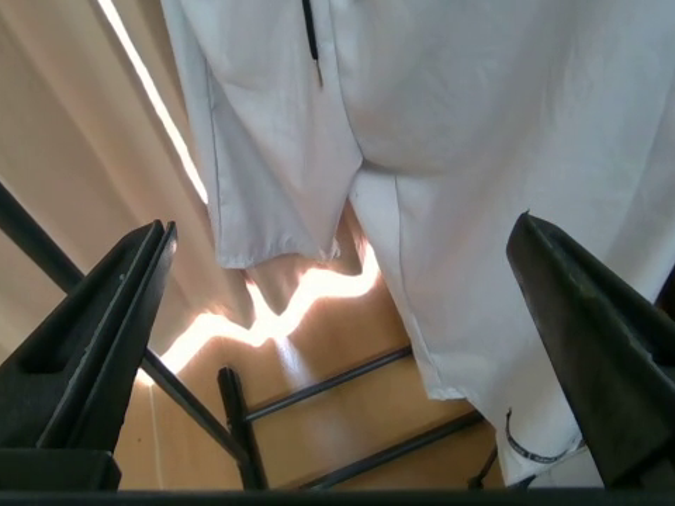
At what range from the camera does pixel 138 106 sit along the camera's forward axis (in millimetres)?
582

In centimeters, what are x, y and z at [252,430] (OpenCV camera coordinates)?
(-16.0, 33.3, 84.3)

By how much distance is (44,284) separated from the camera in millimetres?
733

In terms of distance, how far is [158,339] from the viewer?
0.932 metres

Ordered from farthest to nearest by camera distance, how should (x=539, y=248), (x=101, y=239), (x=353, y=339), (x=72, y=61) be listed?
(x=353, y=339), (x=101, y=239), (x=72, y=61), (x=539, y=248)

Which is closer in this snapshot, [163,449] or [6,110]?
[6,110]

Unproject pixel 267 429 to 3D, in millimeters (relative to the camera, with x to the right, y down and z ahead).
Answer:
(-131, 330, 843)

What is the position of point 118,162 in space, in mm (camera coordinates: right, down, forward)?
(-309, -129, 623)

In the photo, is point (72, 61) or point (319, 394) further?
point (319, 394)

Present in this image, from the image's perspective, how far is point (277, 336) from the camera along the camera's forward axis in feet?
3.168

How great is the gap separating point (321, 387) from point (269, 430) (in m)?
0.125

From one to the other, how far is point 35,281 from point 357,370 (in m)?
0.589

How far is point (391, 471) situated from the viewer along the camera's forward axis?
30.17 inches

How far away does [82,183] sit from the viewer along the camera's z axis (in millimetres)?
619

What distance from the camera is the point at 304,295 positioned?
974 mm

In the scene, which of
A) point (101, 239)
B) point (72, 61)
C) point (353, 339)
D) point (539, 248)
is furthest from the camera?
point (353, 339)

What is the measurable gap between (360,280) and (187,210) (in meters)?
0.431

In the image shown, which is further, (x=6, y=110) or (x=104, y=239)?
(x=104, y=239)

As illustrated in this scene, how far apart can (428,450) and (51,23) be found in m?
0.812

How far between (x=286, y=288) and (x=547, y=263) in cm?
77.5

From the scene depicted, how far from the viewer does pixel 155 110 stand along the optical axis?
587mm

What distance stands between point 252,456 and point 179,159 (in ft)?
1.741

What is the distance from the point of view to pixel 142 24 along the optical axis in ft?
1.675
